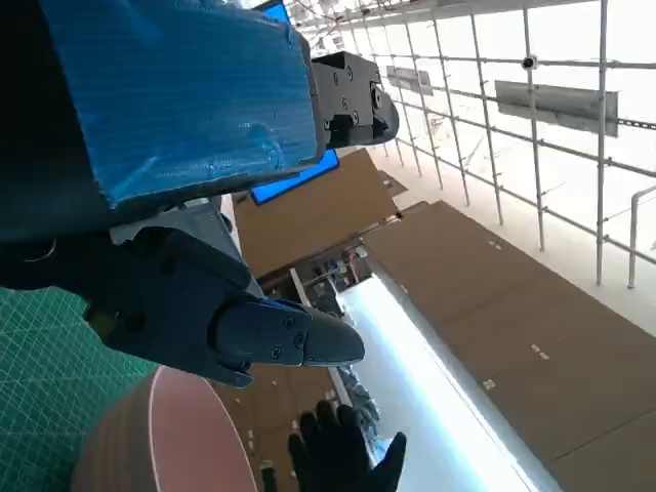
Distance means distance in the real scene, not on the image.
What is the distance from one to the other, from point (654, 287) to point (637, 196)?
0.597 meters

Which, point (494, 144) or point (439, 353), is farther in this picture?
point (494, 144)

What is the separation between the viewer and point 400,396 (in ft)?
8.726

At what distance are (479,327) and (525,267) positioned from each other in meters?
0.626

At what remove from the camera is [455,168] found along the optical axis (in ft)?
14.289

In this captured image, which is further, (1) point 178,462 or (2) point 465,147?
(2) point 465,147

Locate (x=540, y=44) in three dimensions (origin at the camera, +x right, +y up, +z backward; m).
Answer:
(1.445, 1.377, -2.686)

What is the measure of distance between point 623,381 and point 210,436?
7.155 ft

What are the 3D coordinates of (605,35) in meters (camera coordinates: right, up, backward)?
(1.566, 1.198, -2.238)

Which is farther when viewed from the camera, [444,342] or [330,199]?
[330,199]

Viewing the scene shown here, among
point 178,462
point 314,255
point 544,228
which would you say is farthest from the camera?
point 314,255

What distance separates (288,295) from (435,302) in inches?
59.88

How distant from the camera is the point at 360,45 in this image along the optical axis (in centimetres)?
505.5

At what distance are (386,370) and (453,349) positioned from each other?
644 millimetres

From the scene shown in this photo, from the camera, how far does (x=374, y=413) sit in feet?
8.503

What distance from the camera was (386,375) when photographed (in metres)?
2.823

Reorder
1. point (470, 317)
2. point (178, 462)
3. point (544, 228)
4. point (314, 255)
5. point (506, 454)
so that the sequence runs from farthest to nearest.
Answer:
point (314, 255) > point (544, 228) > point (470, 317) > point (506, 454) > point (178, 462)

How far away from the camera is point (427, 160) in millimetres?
4851

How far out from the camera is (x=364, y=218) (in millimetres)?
4333

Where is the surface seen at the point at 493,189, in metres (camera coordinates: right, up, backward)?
(1.595, 0.568, -3.828)

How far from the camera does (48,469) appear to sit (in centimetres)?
28.7

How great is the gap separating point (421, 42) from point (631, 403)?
3.614m

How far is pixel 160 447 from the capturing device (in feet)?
1.071
